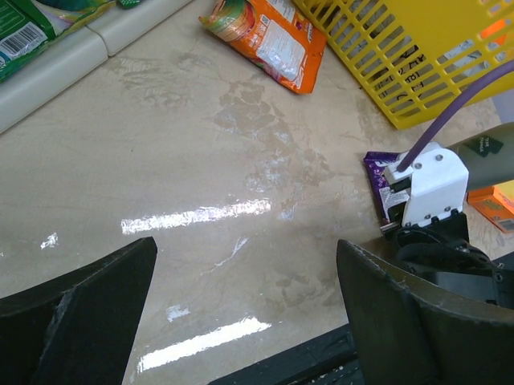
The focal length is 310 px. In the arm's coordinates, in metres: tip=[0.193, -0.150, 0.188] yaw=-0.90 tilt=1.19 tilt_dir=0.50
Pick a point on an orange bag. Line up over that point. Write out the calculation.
Orange bag: pixel (267, 30)
Going straight down, the gripper lands at: (180, 272)
Offset right in the image: about 0.075 m
Offset up in the image: about 0.293 m
Image right, in the arm's axes = (cos(yaw), sin(yaw)) = (cos(-0.90), sin(-0.90)) = (0.622, -0.783)
Image up, in the arm's axes = (-sin(yaw), cos(yaw)) = (0.783, 0.622)
Move = offset right * image right + offset up * image up = 0.075 * (0.622, -0.783) + 0.293 * (0.783, 0.622) = (0.276, 0.124) m
New position = tip + move = (0.193, -0.150) + (0.276, 0.124) = (0.469, -0.026) m
Distance to move = sqrt(0.276^2 + 0.124^2) = 0.303 m
Lined up to begin with (within 0.02 m)? 0.303 >= 0.02, so no
